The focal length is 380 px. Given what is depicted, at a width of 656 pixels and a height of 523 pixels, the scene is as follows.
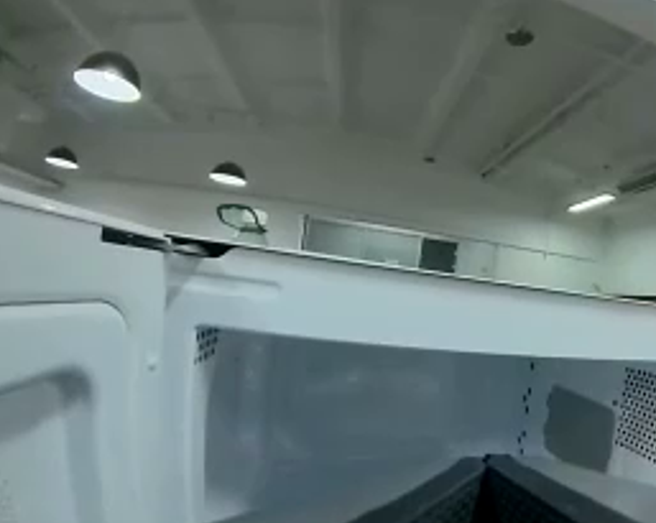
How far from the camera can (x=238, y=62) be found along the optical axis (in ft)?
13.573

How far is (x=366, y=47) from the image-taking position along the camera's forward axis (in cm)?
344.6

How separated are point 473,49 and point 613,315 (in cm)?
355.7

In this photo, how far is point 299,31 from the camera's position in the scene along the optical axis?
136.40 inches

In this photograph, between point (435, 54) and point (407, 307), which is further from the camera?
point (435, 54)

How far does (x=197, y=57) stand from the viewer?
411.1 cm

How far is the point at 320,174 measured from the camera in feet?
17.740

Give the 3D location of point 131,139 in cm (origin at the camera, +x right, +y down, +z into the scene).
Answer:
(-292.7, -172.0, 568.1)

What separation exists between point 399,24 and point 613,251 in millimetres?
4488

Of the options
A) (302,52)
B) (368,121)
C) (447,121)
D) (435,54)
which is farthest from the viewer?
(368,121)

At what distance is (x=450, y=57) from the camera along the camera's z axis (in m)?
3.234

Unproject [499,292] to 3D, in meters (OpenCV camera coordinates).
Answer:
(0.073, 0.014, 0.155)

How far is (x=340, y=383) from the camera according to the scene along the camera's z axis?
0.415 meters

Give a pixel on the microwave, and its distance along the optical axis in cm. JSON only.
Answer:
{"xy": [496, 371], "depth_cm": 40.5}

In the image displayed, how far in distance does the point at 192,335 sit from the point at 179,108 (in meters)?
5.909

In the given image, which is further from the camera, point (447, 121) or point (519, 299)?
point (447, 121)

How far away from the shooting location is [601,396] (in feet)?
0.827

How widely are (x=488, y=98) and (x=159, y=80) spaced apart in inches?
154.51
